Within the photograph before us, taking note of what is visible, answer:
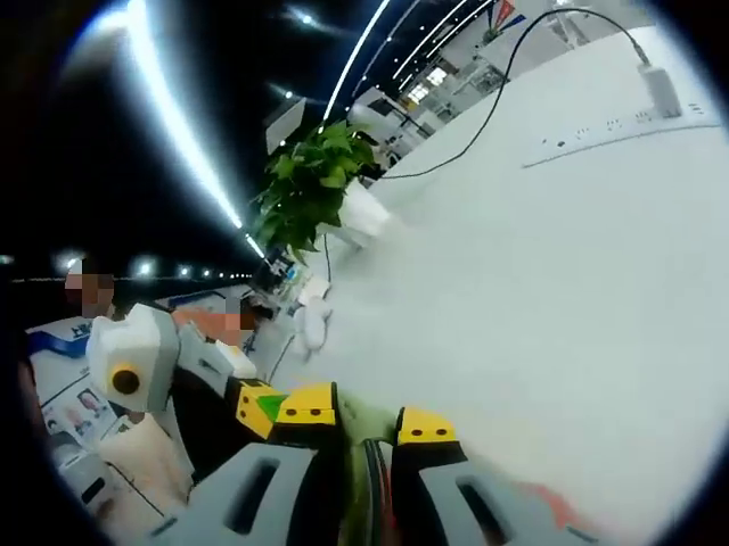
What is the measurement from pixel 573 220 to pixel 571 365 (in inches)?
4.36

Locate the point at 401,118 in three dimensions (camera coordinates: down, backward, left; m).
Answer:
(-2.855, -3.504, -0.395)

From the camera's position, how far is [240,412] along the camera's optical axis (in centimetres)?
10.3

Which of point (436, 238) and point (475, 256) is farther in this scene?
point (436, 238)

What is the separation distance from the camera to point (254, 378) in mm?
123

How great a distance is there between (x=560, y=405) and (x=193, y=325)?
23.0 centimetres

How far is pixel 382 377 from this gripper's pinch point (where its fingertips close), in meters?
0.105

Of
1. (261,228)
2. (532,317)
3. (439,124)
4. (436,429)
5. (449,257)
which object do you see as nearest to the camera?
(436,429)

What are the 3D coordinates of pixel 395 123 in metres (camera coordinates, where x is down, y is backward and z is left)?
(-2.861, -3.661, -0.305)

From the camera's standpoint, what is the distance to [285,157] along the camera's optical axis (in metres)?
0.428

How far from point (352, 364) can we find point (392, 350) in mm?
76

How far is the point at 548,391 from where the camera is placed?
9.2cm

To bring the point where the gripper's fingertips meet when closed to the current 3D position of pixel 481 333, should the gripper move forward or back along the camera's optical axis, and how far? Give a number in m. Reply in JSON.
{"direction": "forward", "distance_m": 0.032}

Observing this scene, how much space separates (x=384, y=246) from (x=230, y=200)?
449.5cm

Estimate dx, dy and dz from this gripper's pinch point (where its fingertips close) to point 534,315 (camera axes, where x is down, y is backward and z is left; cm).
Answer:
(-3.4, -0.1, -8.7)

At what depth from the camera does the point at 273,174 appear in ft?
1.437

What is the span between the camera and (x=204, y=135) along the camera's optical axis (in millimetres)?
2023

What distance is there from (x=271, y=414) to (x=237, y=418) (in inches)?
1.12

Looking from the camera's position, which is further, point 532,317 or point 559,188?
point 559,188

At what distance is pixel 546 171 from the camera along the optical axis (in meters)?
0.186

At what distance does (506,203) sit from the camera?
0.222 metres

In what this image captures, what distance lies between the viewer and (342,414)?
93 mm

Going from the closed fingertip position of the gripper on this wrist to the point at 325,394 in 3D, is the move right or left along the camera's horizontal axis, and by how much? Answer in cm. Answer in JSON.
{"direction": "left", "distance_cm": 3.4}

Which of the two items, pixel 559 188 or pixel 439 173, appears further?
pixel 439 173

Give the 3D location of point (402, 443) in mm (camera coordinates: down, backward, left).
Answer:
(53, -67, -8)

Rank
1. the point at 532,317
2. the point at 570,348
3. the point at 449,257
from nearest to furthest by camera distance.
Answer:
1. the point at 570,348
2. the point at 532,317
3. the point at 449,257

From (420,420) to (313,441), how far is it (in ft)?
0.134
